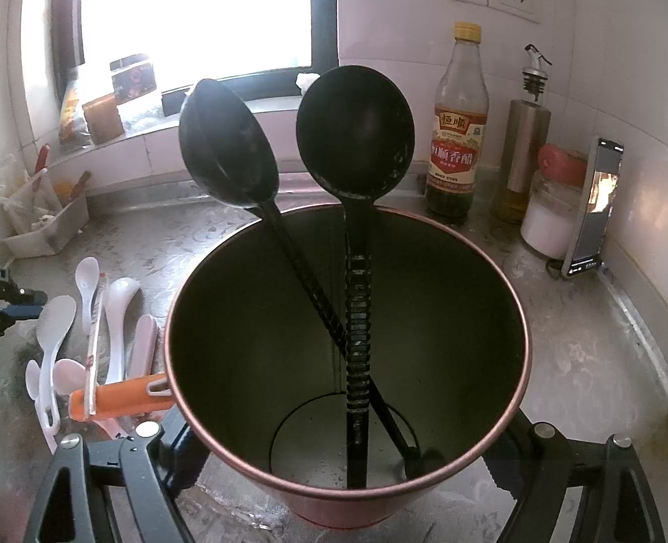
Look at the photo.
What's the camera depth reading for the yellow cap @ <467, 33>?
I'd estimate 23.4 cm.
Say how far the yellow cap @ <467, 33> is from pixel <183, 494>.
Looks like 47.0 cm.
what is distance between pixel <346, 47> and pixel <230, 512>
It's about 45.0 cm.
